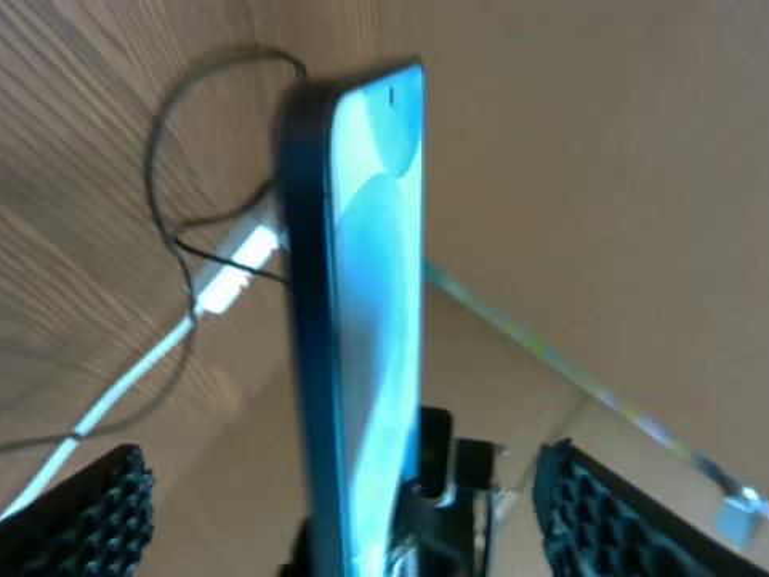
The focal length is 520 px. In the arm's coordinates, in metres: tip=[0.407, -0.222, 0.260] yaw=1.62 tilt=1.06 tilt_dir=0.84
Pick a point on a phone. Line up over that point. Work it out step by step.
Phone: pixel (356, 289)
Where the gripper would land: (327, 473)
Gap right in the picture ~ 0.023 m
Gap up in the picture ~ 0.025 m
Picture right, in the arm's axes = (cos(yaw), sin(yaw)) = (cos(1.62), sin(1.62)) = (-0.049, 0.999)
Picture up, in the arm's axes = (-sin(yaw), cos(yaw)) = (-0.999, -0.049)
Move = gap right * picture right + gap up * picture up = 0.023 * (-0.049, 0.999) + 0.025 * (-0.999, -0.049) = (-0.026, 0.022) m
Goal = tip + move = (0.407, -0.222) + (-0.026, 0.022) = (0.381, -0.200) m
Distance to move = sqrt((-0.026)**2 + 0.022**2) = 0.034 m
Lined up already (within 0.02 m)? 0.034 >= 0.02, so no
